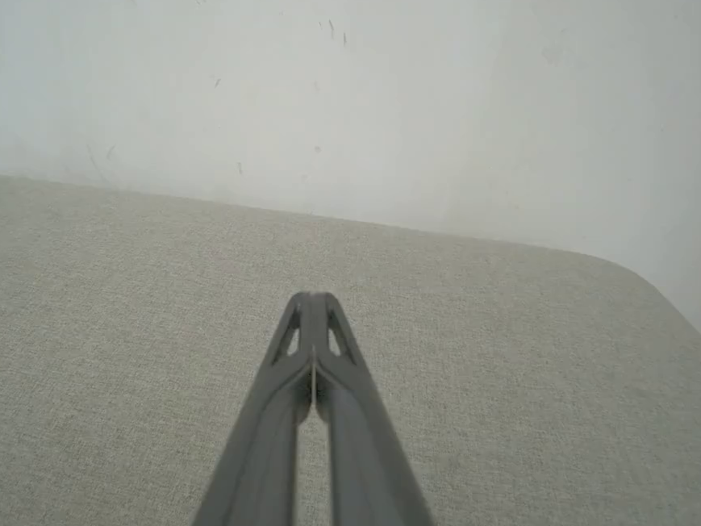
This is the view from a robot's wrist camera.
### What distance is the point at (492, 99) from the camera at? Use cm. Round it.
around 54 centimeters

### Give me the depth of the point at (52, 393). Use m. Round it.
around 0.24 meters

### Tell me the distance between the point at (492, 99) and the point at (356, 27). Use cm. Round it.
around 20 centimeters

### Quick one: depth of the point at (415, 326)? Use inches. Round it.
around 13 inches

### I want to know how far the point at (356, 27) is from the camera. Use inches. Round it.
around 20 inches

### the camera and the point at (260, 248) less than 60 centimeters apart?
yes

